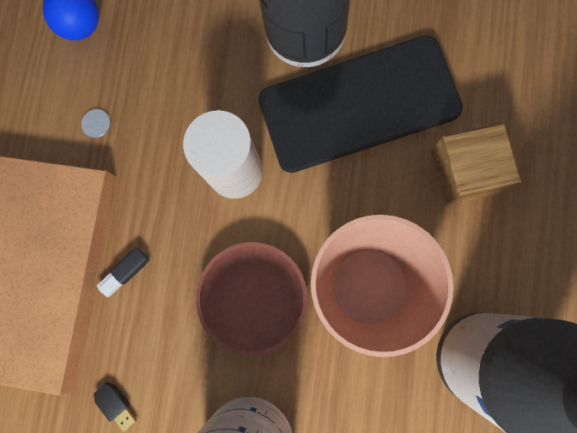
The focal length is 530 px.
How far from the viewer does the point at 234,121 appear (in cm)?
35.0

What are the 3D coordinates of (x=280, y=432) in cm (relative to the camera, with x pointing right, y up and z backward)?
(-0.5, -13.9, -34.4)

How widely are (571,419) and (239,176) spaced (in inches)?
9.20

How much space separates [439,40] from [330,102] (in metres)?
0.104

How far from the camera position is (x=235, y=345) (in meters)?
0.391

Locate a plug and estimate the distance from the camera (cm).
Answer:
(114,405), 39.6 cm

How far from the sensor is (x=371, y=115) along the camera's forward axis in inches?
16.54

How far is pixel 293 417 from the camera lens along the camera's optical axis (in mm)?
397

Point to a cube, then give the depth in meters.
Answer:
[475, 163], 0.374 meters

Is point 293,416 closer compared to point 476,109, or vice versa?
point 293,416

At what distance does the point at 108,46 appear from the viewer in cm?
45.0

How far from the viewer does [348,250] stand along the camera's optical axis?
389 millimetres

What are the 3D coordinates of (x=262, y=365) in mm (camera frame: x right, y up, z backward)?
(-20, -113, -404)

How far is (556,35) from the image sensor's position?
16.94 inches

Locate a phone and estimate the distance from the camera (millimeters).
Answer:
(360, 104), 422 millimeters

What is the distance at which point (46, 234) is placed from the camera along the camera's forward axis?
1.327 feet

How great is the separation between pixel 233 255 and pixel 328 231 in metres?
0.076

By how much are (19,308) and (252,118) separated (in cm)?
23.0
